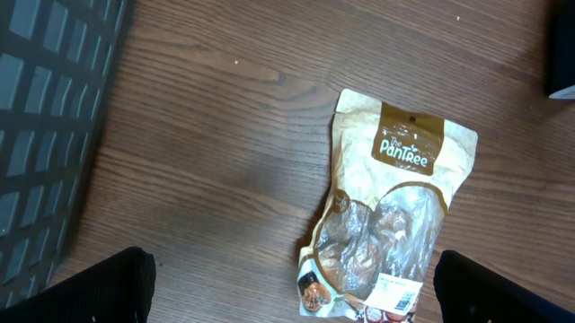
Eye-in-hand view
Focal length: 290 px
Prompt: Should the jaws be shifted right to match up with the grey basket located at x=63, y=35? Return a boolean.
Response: false

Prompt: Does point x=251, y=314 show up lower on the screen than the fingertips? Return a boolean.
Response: true

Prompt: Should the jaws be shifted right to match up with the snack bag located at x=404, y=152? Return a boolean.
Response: true

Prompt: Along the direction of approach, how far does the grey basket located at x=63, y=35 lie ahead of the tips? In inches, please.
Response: 4.6in

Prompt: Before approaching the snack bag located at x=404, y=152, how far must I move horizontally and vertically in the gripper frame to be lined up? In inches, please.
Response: right 4.6in / down 1.8in

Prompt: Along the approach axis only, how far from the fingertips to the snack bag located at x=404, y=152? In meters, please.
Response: 0.193m

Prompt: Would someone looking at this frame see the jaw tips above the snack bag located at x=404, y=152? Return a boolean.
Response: false

